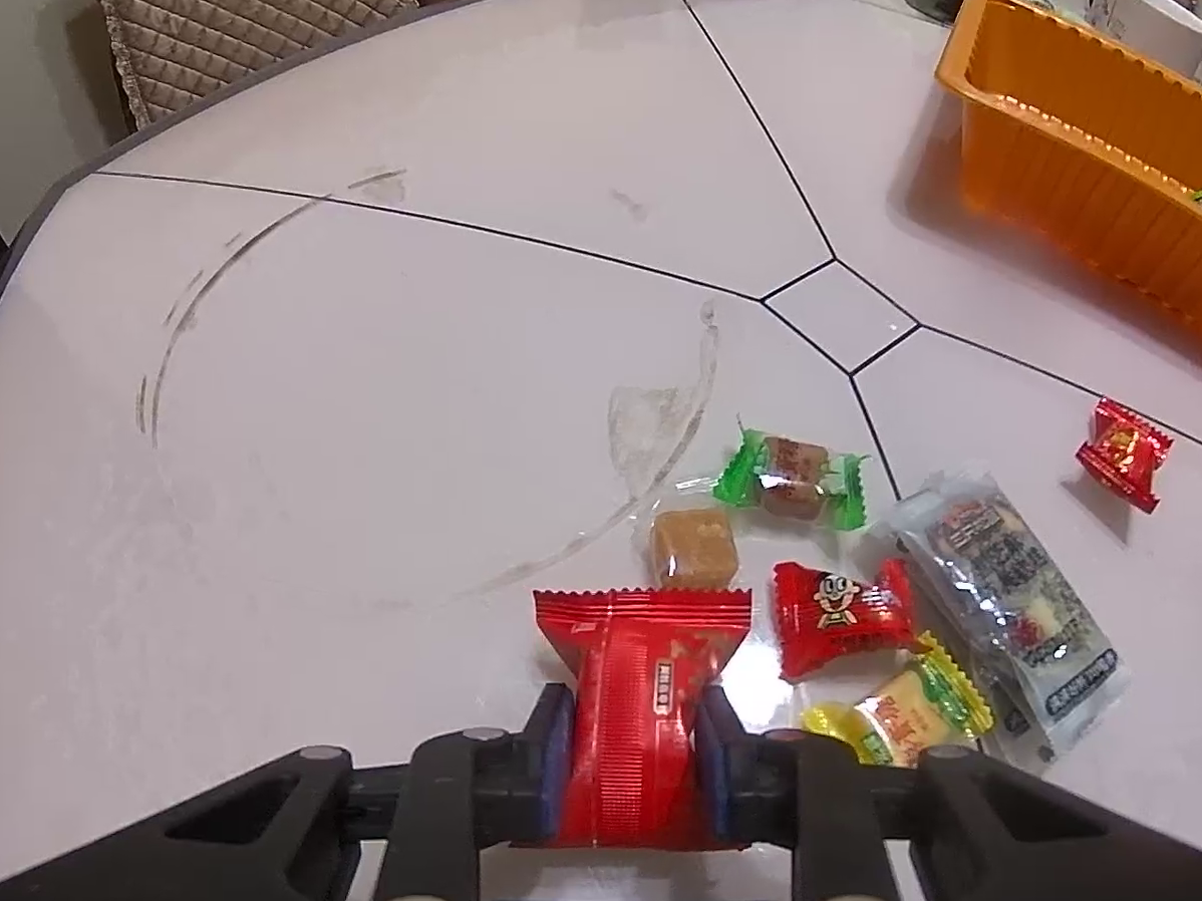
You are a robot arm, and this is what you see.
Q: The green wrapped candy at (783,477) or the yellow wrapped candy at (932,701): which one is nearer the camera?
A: the yellow wrapped candy
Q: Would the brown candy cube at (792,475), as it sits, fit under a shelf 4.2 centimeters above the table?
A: yes
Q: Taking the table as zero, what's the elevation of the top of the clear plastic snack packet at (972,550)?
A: 2.5 centimeters
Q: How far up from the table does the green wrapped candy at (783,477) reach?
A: 1.7 centimeters
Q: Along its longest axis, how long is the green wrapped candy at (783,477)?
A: 4.0 centimeters
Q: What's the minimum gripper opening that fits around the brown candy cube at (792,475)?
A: 1.8 centimeters
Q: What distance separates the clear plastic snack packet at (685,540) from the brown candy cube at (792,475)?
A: 3.7 centimeters
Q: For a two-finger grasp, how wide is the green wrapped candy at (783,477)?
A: 2.3 centimeters
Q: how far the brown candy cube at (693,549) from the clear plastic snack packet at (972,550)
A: 7.8 centimeters
